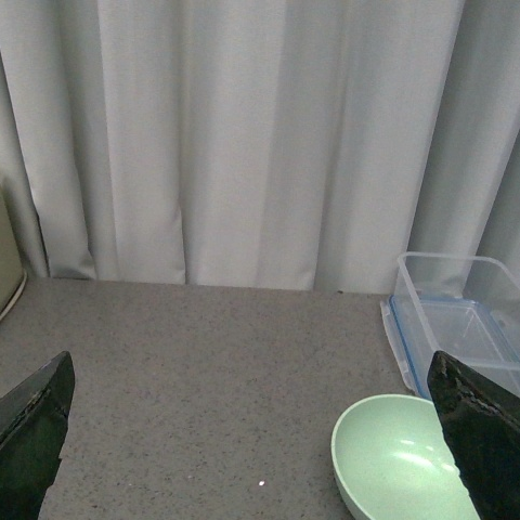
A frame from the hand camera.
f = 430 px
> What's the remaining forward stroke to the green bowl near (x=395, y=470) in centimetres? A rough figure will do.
16
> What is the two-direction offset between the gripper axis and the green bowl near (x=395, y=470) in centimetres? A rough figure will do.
16 right and 28 down
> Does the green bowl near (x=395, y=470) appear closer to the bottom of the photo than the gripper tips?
yes
